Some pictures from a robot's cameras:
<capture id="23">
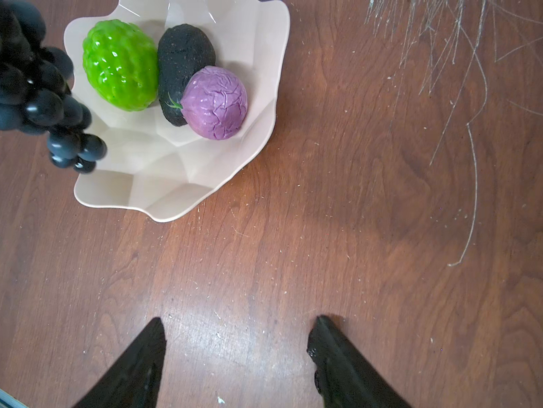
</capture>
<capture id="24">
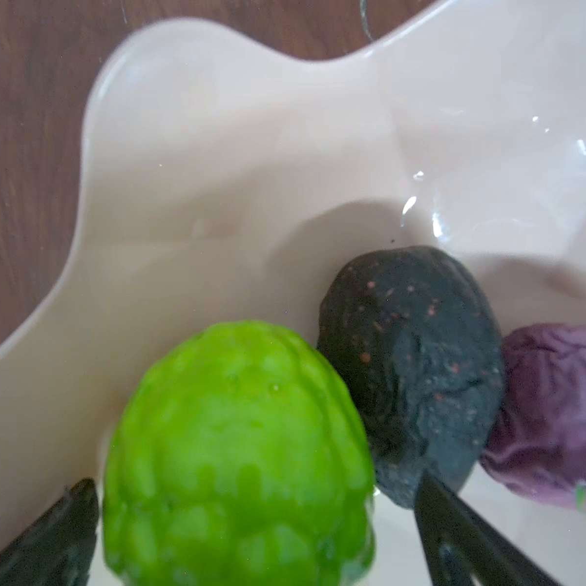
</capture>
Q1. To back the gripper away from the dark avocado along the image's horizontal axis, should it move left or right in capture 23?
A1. right

